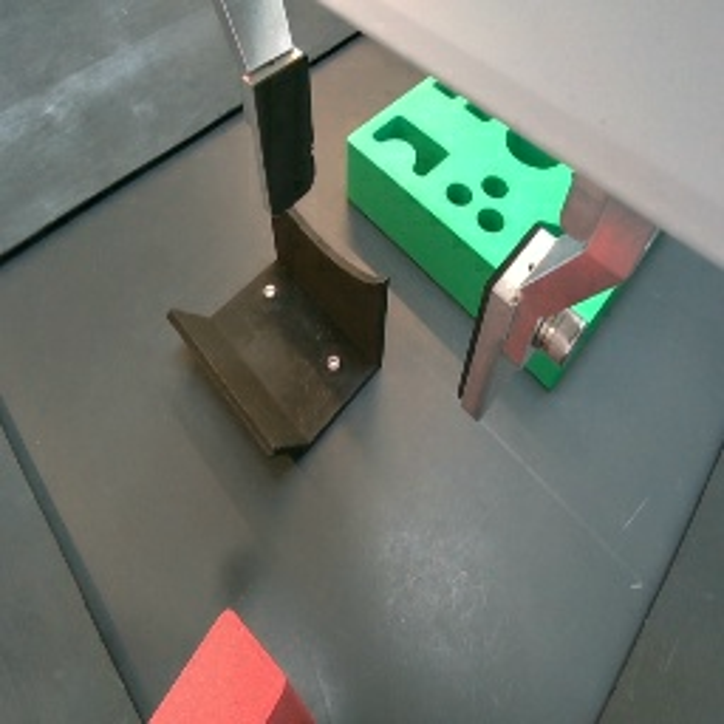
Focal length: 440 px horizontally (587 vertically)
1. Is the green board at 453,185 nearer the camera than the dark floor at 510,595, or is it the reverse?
It looks like the dark floor is nearer.
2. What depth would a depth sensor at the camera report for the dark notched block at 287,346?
Depth: 34.5 cm.
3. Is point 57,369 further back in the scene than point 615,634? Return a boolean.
true
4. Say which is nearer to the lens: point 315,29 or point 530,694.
Closer: point 530,694
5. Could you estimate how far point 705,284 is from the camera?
Maybe 38.5 cm.
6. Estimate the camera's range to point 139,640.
Estimated at 26.1 cm.
